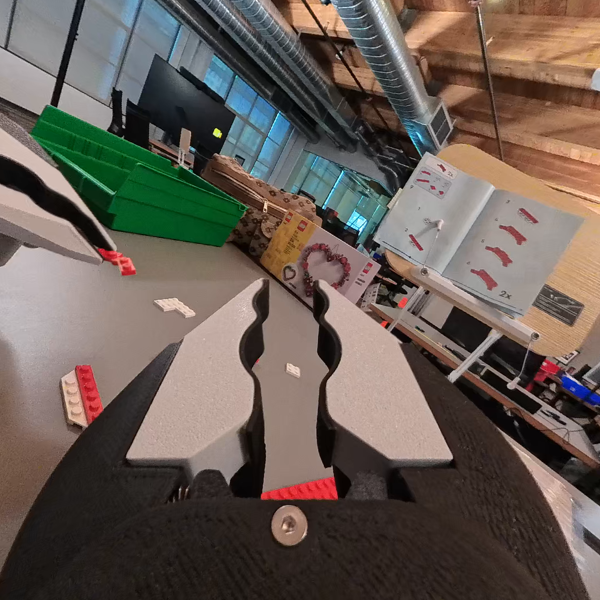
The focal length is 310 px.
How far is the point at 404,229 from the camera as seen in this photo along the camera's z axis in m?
0.513

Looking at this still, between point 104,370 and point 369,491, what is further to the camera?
point 104,370

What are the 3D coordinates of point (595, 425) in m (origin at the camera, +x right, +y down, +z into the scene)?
(2.644, 1.139, 2.814)

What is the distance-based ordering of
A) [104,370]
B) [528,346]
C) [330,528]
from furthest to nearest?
[528,346] → [104,370] → [330,528]

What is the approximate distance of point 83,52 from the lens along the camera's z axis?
4855 mm

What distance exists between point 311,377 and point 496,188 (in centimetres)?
43.1

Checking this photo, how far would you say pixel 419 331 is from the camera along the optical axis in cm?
188.3

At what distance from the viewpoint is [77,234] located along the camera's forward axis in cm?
18.4

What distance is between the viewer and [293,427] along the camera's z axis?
0.259 metres

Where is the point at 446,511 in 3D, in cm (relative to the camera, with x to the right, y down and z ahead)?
(2.6, 3.8, 5.5)

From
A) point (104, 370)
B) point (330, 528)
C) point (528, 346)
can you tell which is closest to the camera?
point (330, 528)

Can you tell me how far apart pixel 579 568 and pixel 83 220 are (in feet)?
1.694

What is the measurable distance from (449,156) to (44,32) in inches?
244.66

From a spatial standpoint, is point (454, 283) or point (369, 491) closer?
point (369, 491)

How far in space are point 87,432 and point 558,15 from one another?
4474 mm

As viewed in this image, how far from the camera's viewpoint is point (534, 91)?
391.5 cm

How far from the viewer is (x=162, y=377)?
0.082 metres

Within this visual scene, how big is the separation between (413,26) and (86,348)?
16.216ft

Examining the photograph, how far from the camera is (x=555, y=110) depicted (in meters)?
3.886

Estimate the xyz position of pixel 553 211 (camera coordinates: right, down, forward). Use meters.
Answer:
(0.376, -0.129, 0.477)

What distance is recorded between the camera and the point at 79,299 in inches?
10.33

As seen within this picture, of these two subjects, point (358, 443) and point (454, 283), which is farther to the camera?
point (454, 283)

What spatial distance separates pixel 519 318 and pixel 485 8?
426.6cm
